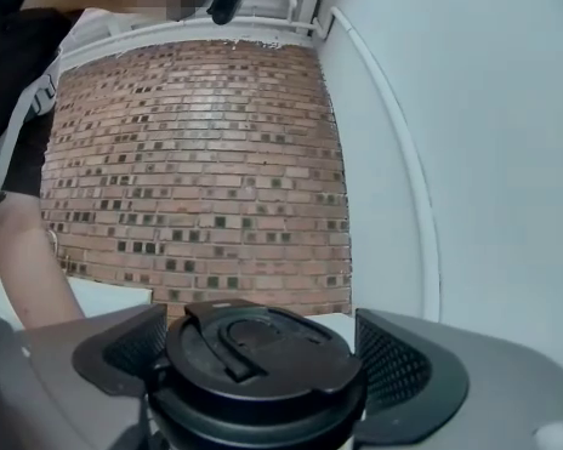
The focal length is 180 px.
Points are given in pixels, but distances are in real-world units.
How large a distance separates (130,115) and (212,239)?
0.833 meters

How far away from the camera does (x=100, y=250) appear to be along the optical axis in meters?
0.570

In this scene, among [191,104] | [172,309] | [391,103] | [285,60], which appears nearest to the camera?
[391,103]

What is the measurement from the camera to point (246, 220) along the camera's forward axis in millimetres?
730

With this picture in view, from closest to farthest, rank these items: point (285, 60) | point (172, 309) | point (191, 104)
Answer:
point (172, 309) < point (191, 104) < point (285, 60)

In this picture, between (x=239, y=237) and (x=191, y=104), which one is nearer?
(x=239, y=237)

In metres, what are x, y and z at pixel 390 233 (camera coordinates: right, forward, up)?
(0.363, 0.576, -0.029)

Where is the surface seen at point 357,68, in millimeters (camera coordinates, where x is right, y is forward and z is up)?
(364, 660, 705)

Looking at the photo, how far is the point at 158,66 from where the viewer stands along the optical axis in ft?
2.573

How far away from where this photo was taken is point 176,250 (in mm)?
650

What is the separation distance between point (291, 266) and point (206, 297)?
35.9 cm

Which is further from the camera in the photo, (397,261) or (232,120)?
(232,120)

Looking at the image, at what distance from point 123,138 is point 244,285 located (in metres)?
0.932

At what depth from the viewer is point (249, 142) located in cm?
79.4

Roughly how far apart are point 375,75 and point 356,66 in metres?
0.223

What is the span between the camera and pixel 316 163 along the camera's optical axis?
84.2 centimetres

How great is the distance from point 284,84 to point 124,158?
3.120 ft

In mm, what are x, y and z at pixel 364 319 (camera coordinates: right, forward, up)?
(42, 84, -47)

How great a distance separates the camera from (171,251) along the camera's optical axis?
64.4 centimetres

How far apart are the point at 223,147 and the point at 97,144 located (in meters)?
0.705

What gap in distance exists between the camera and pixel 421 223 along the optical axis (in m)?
0.431

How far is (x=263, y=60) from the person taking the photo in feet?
3.038

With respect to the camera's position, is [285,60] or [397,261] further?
[285,60]
